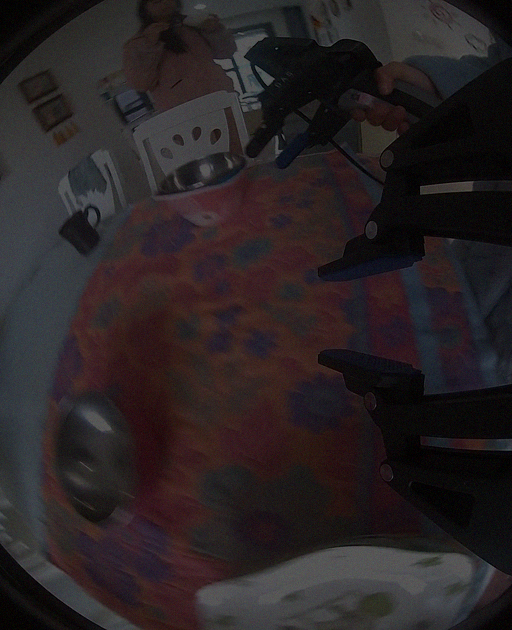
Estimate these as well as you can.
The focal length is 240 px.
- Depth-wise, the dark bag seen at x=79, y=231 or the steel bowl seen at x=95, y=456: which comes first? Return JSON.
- {"estimate": "steel bowl"}
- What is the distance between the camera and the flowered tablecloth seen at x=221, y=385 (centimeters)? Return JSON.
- {"estimate_cm": 19.9}
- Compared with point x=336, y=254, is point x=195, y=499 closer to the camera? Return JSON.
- {"estimate": true}
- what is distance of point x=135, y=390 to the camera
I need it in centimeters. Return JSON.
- {"estimate_cm": 21.7}
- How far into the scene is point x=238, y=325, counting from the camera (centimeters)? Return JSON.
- {"estimate_cm": 22.4}
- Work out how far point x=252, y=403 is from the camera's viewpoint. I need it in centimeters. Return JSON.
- {"estimate_cm": 18.5}
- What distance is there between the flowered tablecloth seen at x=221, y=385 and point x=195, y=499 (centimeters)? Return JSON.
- {"estimate_cm": 10.5}
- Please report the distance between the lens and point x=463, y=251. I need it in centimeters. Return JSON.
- {"estimate_cm": 19.5}
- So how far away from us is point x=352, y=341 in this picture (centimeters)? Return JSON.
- {"estimate_cm": 18.9}
